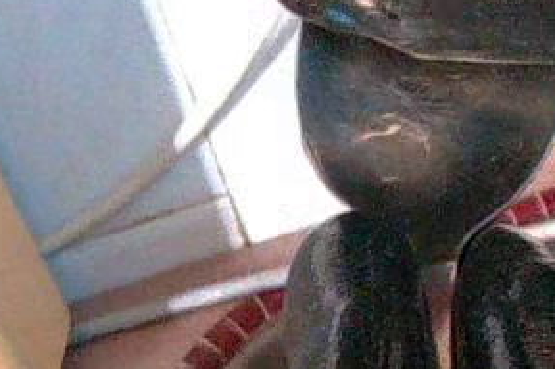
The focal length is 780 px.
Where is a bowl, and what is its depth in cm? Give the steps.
Location: (417, 139)
Endpoints: (299, 131), (532, 172)
Apparent size = sqrt((532 - 299)^2 + (172 - 131)^2) = 237 px
Physical size ≈ 3.4 cm
Depth = focal length * physical size / apparent size = 780 * 3.4 / 237 = 11.2 cm
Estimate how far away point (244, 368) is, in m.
0.399
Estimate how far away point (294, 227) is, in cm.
49.6
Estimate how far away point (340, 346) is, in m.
0.073
